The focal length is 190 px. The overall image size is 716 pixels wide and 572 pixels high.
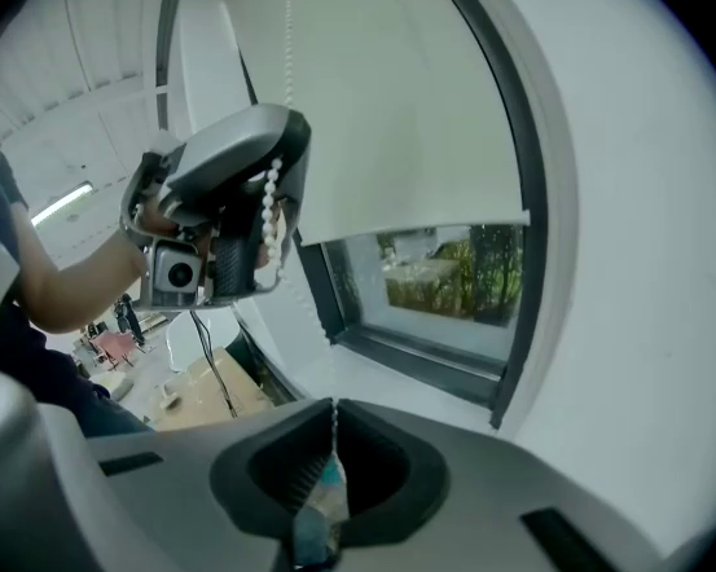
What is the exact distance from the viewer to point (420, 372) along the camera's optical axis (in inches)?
24.91

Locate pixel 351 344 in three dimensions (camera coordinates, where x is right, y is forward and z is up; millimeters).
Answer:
(-27, 867, -270)

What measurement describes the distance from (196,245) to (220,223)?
0.026 metres

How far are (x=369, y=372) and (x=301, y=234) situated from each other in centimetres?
60.0

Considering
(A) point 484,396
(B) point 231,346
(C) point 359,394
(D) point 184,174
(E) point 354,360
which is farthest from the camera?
(B) point 231,346

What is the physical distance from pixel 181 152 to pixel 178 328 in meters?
2.030

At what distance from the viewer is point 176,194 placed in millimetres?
84

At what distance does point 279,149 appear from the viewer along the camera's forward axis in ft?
0.251

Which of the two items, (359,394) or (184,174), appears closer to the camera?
(184,174)

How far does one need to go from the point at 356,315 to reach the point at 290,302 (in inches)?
14.98

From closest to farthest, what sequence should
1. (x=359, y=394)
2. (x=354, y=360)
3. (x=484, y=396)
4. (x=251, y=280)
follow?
1. (x=251, y=280)
2. (x=484, y=396)
3. (x=359, y=394)
4. (x=354, y=360)

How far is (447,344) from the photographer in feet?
2.310

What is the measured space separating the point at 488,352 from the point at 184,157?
810 mm

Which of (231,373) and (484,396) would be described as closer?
(484,396)

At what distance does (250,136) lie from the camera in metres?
0.064

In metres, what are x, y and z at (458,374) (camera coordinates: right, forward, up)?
(0.336, 0.570, -0.283)

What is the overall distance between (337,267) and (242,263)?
2.607ft

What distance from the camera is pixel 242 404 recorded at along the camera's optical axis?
22.65 inches

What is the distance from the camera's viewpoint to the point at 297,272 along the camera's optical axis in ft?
2.518

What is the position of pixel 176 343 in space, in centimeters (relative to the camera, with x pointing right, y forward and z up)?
(-143.3, 113.0, -43.4)

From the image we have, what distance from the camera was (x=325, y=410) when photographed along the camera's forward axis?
3.49 inches

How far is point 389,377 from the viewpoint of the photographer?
662 millimetres

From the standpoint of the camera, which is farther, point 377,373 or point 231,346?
point 231,346
